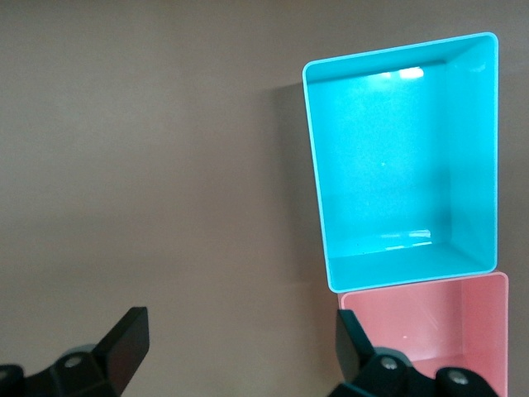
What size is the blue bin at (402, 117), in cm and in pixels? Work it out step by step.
Physical span ≈ 31.7 cm
Opposite edges: (398, 47), (427, 280)
Span in pixels = √((427 − 398)² + (280 − 47)²) = 235 px
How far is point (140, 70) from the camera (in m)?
0.492
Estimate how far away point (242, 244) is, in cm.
55.2
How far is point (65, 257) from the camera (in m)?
0.565
